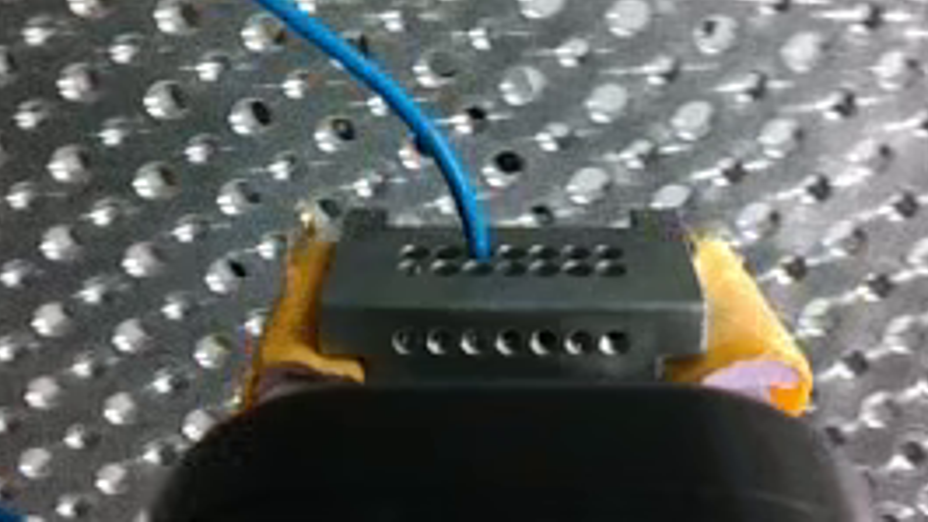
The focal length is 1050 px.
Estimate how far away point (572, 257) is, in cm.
11.9
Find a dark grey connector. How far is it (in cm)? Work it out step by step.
Position in the image: (513, 299)
Edges: (316, 294), (702, 294)
Size in the image = 702 − 316 = 386 px
True size ≈ 4.1 cm
Depth = focal length × true size / size in the image = 1050 × 4.1 / 386 = 11.2 cm
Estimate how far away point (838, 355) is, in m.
0.251
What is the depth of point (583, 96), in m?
0.239
